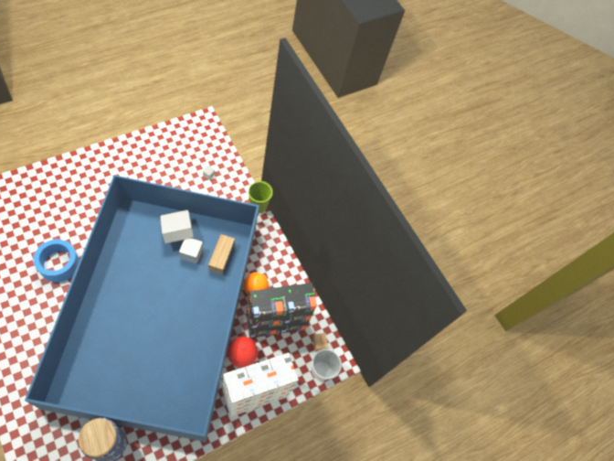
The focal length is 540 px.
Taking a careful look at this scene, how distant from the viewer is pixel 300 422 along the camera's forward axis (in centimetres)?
202.9

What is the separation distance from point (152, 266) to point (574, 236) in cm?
203.8

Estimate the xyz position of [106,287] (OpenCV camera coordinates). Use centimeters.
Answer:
(-53.2, 15.1, 142.0)

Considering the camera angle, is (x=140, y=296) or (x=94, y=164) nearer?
(x=140, y=296)

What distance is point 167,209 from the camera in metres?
1.549

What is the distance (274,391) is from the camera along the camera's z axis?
1219 mm

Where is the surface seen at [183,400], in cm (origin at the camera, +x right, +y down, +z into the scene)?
(-30.5, 41.6, 132.1)

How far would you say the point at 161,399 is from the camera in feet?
4.313

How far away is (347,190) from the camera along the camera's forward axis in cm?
162.6

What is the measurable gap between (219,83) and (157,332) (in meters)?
1.657

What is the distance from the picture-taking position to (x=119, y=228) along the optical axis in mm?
1501

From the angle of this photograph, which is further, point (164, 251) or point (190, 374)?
point (164, 251)

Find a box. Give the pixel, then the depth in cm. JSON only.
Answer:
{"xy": [280, 309], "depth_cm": 125.9}

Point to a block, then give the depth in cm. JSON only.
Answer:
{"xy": [191, 250], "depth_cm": 145.2}

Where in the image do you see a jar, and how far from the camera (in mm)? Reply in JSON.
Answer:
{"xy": [102, 440], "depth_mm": 1129}

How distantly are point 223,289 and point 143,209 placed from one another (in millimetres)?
333

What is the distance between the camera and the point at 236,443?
1.963 m

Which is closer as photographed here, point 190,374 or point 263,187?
point 190,374

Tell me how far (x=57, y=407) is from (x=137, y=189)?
597mm

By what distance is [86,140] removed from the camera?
2445mm
